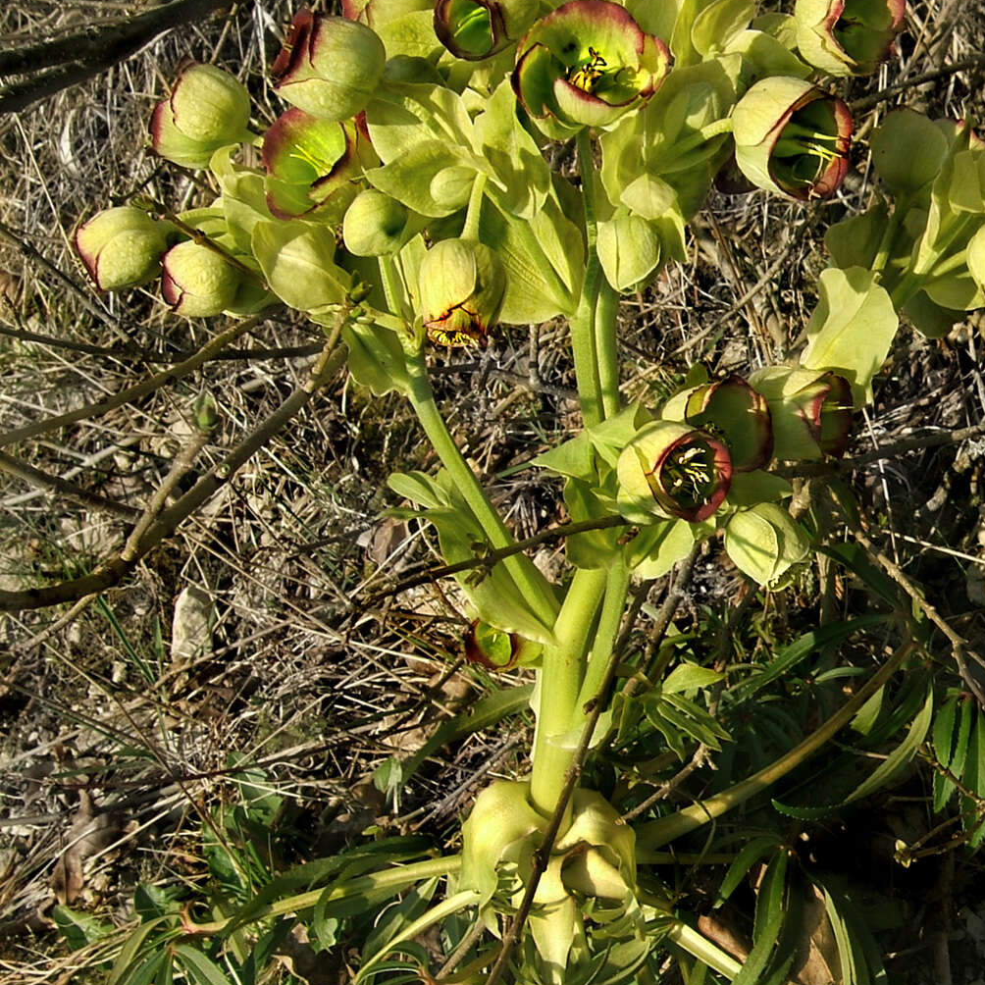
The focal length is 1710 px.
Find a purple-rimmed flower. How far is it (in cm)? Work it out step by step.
Pixel: (587, 68)
Edge pixels: (516, 92), (661, 41)
Span in pixels = √((661 - 516)² + (92 - 41)²) = 154 px
Physical span ≈ 2.7 cm
Distance = focal length × physical span / span in pixels = 1710 × 2.7 / 154 = 30.0 cm
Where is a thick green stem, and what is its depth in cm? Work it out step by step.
Pixel: (596, 308)
Edge pixels: (585, 131), (596, 424)
Span in pixels = √((596 - 585)² + (424 - 131)²) = 293 px
Physical span ≈ 5.9 cm
Distance = focal length × physical span / span in pixels = 1710 × 5.9 / 293 = 34.4 cm
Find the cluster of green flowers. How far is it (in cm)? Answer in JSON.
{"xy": [652, 140], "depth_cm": 31.5}
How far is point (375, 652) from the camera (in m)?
0.554
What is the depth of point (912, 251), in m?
0.343
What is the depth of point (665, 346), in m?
0.543
